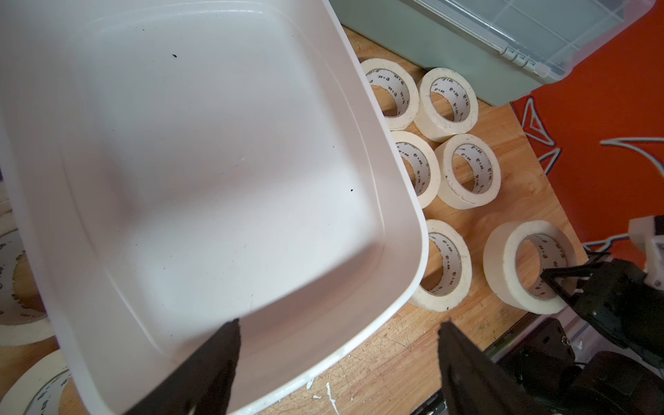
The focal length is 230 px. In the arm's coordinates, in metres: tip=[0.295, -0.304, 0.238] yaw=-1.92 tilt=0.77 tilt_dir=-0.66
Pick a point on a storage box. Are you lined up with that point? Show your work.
Storage box: pixel (216, 161)
Going straight down, the gripper lands at: (288, 288)
Offset right in the picture ≈ -0.098 m
Offset up in the picture ≈ 0.147 m
Picture right, in the arm's axes = (cos(yaw), sin(yaw)) = (cos(-1.92), sin(-1.92)) = (-0.342, -0.940)
Picture up, in the arm's axes = (-sin(yaw), cos(yaw)) = (0.940, -0.342)
Move = offset right × picture right + offset up × picture up = -0.098 × (-0.342, -0.940) + 0.147 × (0.940, -0.342) = (0.172, 0.042) m
Goal = tip + move = (0.295, -0.304) + (0.172, 0.042) = (0.467, -0.262) m
Distance to move = √(0.172² + 0.042²) = 0.177 m
Lined up (within 0.02 m)? 0.177 ≥ 0.02, so no
